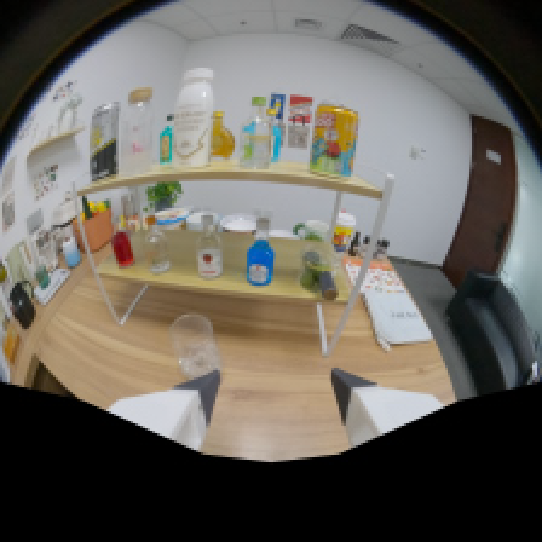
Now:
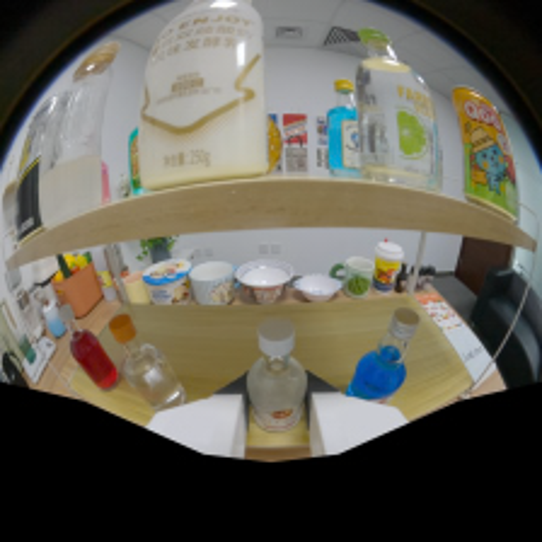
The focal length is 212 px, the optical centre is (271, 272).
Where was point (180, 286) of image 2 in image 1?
[178, 227]
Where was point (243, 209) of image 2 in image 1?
[193, 176]
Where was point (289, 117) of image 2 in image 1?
[296, 98]
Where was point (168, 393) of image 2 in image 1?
[163, 255]
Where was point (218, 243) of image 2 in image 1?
[218, 203]
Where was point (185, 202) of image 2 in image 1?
[183, 174]
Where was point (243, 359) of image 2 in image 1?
hidden
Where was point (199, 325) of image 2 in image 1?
[186, 239]
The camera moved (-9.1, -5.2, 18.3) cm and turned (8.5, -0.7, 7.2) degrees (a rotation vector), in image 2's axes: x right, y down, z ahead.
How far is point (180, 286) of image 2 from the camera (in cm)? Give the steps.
Same point in image 1: (178, 227)
Lens distortion: too large to triangulate
Depth ≈ 51.4 cm
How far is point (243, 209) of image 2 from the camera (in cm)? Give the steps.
Same point in image 1: (193, 176)
Lens distortion: too large to triangulate
Depth ≈ 4.5 cm
